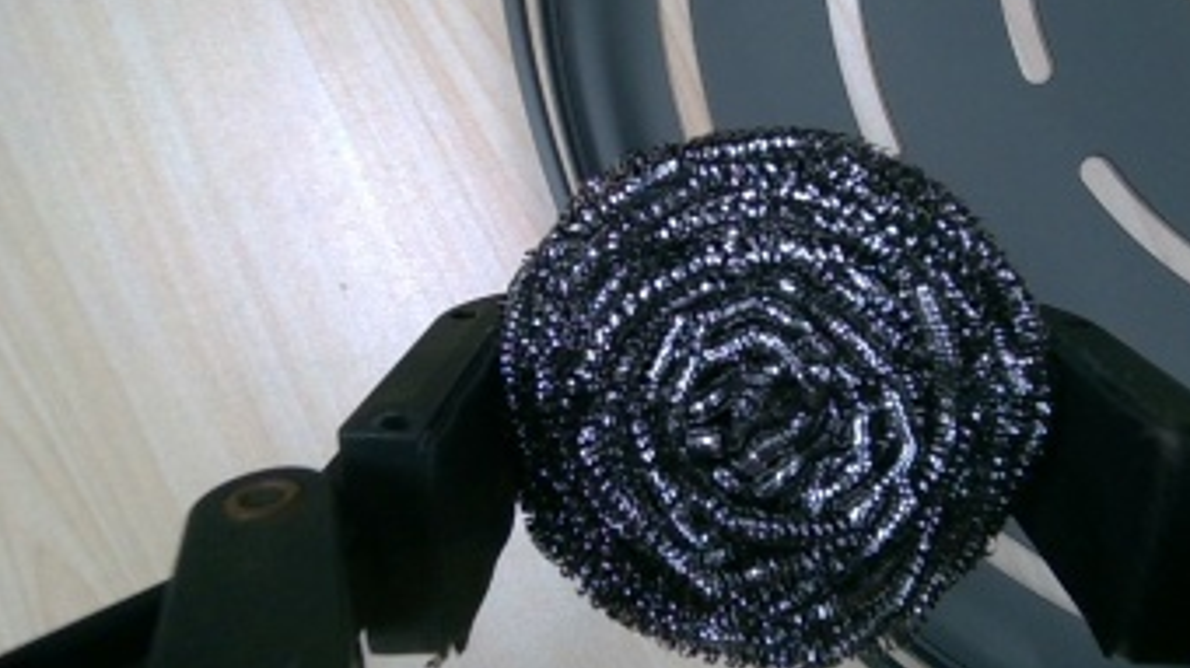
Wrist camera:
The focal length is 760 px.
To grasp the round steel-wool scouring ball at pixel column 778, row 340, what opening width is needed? 0.055 m
